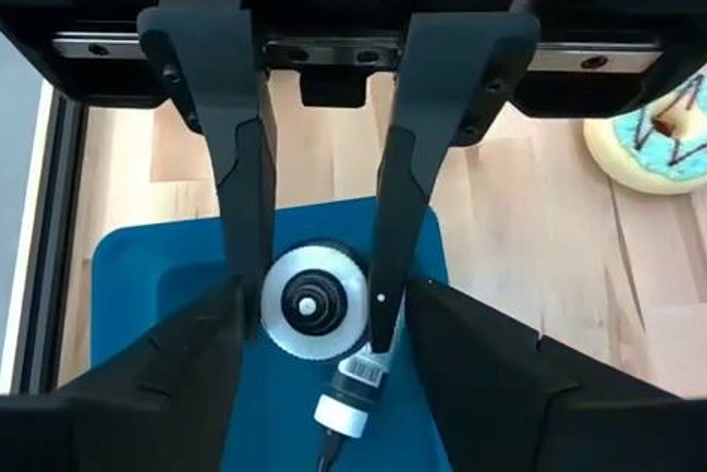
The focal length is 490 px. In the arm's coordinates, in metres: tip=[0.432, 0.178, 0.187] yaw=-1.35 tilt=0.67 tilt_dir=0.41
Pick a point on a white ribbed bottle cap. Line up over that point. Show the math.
White ribbed bottle cap: at (307, 304)
Spot straight below the gripper: (330, 293)
Offset right in the image ≈ -0.006 m
Offset up in the image ≈ -0.003 m
Image right, in the arm's axes = (cos(yaw), sin(yaw)) = (cos(-1.35), sin(-1.35)) = (0.219, -0.976)
Image up, in the arm's axes = (-sin(yaw), cos(yaw)) = (0.976, 0.219)
Move = offset right × image right + offset up × image up = -0.006 × (0.219, -0.976) + (-0.003) × (0.976, 0.219) = (-0.004, 0.005) m
Goal = tip + move = (0.432, 0.178) + (-0.004, 0.005) = (0.428, 0.183) m
Length of the move = √((-0.004)² + 0.005²) = 0.006 m
Lined up before the move (within 0.02 m)? 0.006 < 0.02, so yes
